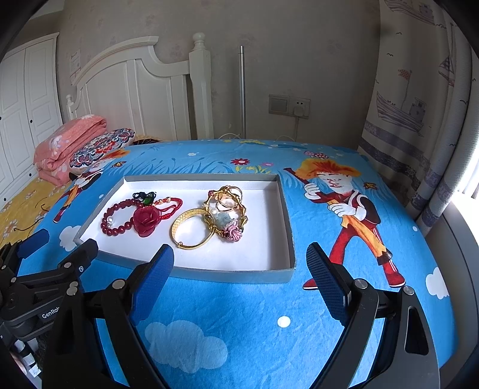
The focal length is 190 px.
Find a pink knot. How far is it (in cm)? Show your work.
Position in the image: (232, 231)
Opposite edges: (228, 223), (235, 241)
Apparent span = √((235 - 228)² + (241 - 223)²) = 19 px
Actual span ≈ 2.3 cm
Depth = focal length × actual span / apparent span = 190 × 2.3 / 19 = 23.0 cm
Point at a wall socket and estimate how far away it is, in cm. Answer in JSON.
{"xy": [280, 104], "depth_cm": 70.0}
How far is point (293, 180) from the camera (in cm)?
33.7
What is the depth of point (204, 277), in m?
0.17
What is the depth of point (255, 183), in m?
0.30
